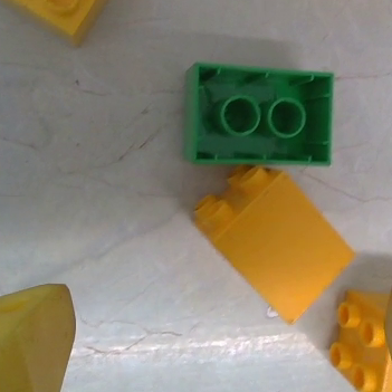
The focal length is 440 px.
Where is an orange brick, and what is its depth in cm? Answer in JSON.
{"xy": [272, 242], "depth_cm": 13.5}
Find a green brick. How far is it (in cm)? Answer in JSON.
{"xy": [261, 114], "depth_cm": 14.7}
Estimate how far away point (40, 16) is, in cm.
13.0
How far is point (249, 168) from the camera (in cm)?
15.3
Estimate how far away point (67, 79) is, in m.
0.149
